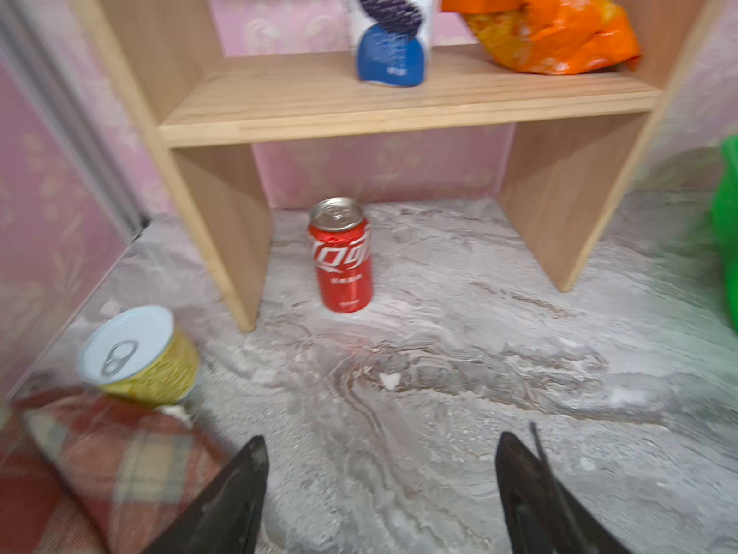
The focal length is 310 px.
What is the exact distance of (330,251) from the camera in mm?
304

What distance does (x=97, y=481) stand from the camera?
0.219 metres

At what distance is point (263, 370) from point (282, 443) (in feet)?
0.249

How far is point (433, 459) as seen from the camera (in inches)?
10.28

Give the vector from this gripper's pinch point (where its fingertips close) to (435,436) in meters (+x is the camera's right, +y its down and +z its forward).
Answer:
(0.055, 0.082, 0.178)

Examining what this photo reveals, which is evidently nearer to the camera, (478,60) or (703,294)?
(478,60)

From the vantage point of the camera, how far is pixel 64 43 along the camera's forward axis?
41.0 cm

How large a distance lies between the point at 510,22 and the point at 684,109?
16.75 inches

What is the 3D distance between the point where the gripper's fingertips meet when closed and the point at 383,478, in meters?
0.189

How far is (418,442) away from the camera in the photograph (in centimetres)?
27.1

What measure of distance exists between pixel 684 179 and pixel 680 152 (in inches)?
2.20

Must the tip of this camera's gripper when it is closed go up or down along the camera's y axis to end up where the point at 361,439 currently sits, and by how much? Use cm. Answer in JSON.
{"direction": "down", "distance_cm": 8.5}

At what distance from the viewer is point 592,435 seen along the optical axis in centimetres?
26.5

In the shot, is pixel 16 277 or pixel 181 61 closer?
pixel 181 61

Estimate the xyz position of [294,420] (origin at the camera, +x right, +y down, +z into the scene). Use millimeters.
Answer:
(-68, 123, 291)

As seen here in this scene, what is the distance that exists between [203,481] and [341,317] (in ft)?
0.613

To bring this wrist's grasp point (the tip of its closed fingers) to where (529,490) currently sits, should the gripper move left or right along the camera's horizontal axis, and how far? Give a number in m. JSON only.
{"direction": "right", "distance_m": 0.034}

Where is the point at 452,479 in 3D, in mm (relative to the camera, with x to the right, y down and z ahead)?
(68, 153, 250)

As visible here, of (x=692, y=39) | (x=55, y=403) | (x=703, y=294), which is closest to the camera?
(x=692, y=39)

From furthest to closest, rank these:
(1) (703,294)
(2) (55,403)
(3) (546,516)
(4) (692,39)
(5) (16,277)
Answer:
(5) (16,277)
(1) (703,294)
(2) (55,403)
(4) (692,39)
(3) (546,516)

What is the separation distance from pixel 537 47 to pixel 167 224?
0.549 metres

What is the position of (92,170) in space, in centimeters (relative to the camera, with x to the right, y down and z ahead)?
(-41.7, -15.1, 48.7)

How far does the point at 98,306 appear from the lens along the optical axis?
1.321 feet

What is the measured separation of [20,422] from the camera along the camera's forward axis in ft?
0.740

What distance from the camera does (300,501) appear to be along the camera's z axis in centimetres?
24.8

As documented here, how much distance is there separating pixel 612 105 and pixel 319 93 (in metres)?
0.230

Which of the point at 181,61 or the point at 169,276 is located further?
the point at 169,276
